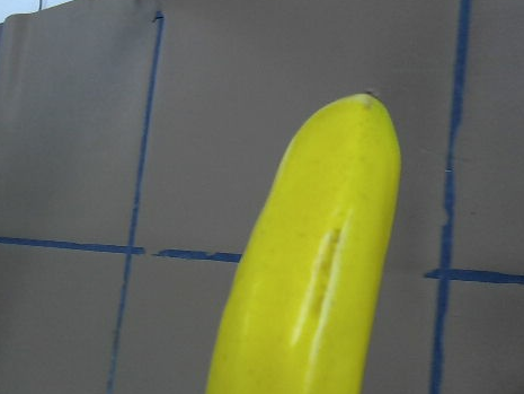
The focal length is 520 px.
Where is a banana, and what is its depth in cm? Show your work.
Pixel: (292, 341)
Edge pixels: (230, 296), (372, 318)
Size in the image = √((372 − 230)² + (318 − 296)²) = 144 px
True size ≈ 3.9 cm
Distance from the camera = focal length × true size ÷ size in the image = 520 × 3.9 ÷ 144 = 14.1 cm
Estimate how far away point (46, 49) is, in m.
0.87
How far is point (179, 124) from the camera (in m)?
0.68
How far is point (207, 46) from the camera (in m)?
0.68
